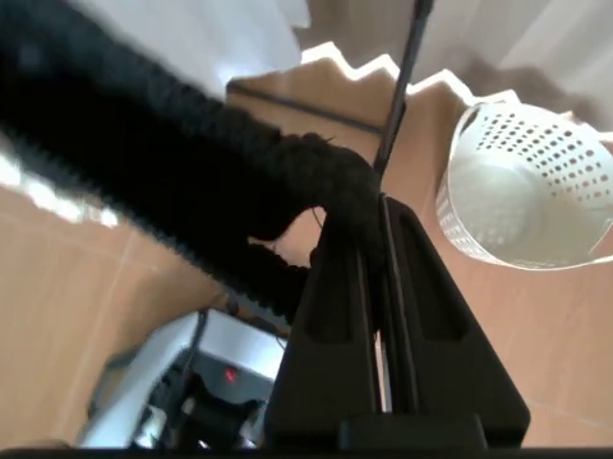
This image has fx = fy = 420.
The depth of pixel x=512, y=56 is 38.8 in.
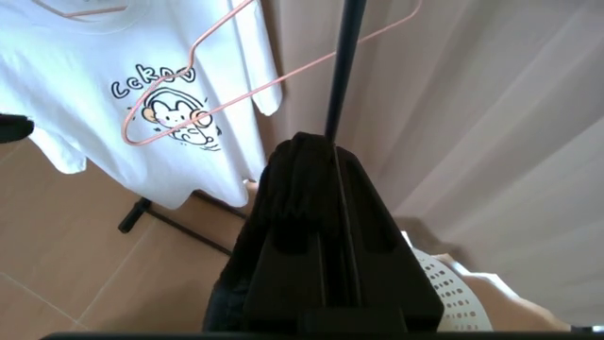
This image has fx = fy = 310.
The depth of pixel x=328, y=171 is 4.1 in.
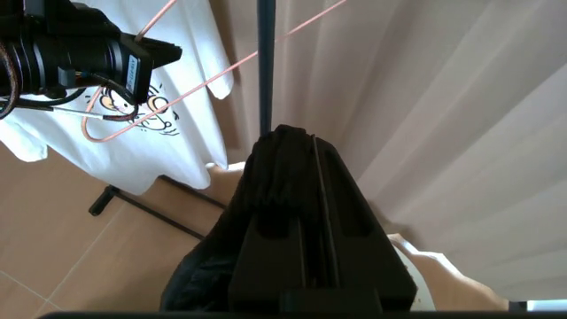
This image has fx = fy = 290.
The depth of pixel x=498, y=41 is 17.7 in.
